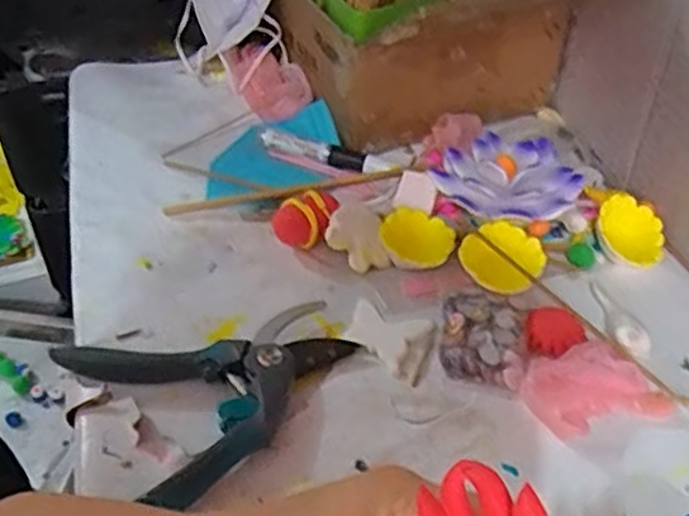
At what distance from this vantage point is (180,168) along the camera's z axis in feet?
2.159

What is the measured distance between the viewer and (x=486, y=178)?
1.855ft

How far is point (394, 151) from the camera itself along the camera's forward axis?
670 millimetres

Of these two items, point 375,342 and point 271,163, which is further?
point 271,163

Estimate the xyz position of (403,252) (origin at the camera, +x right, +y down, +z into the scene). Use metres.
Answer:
(0.043, -0.004, 0.560)

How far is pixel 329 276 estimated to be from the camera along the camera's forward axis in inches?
22.24

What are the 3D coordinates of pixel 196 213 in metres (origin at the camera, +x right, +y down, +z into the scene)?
(-0.117, -0.036, 0.605)

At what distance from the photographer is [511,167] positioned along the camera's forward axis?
568mm

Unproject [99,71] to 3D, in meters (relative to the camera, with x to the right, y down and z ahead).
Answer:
(-0.244, -0.186, 0.759)

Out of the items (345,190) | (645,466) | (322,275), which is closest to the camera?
(645,466)

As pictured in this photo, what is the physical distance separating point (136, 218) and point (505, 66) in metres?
0.338

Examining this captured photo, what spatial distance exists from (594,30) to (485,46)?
0.089m

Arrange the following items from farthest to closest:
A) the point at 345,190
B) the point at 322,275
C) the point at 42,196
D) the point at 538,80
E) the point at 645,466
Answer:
the point at 42,196 > the point at 538,80 > the point at 345,190 > the point at 322,275 > the point at 645,466

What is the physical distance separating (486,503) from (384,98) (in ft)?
1.597

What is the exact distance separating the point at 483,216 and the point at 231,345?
20.8 centimetres

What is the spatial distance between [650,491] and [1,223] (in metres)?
0.974

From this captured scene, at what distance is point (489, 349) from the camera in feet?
1.604

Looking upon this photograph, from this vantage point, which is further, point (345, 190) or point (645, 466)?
point (345, 190)

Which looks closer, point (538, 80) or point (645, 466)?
point (645, 466)

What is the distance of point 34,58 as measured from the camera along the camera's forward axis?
0.900 meters

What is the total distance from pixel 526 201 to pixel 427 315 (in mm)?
117

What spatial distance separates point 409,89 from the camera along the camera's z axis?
2.109ft

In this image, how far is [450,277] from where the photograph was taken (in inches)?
21.55
